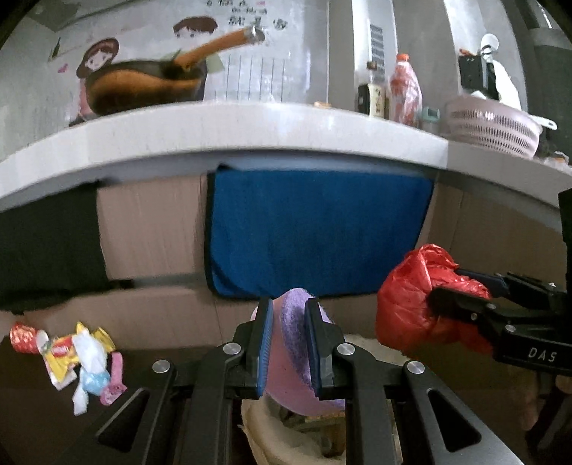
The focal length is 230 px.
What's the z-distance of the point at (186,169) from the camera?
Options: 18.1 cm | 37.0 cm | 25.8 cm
25.8 cm
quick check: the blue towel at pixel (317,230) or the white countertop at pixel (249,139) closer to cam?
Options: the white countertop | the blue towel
the white countertop
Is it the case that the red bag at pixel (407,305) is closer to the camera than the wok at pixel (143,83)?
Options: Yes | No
Yes
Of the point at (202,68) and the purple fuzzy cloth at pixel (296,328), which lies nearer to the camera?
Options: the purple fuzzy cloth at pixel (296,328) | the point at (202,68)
the purple fuzzy cloth at pixel (296,328)
